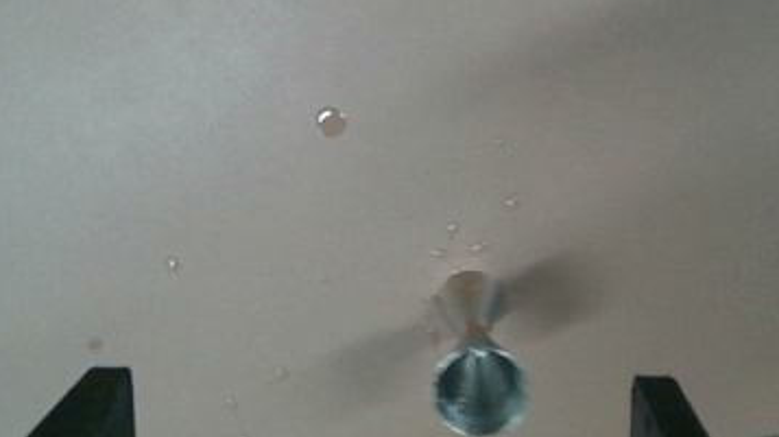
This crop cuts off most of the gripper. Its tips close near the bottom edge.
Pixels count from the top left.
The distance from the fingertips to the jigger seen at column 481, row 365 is 0.27 m.
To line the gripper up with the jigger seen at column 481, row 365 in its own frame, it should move 0.03 m to the right and 0.09 m down.
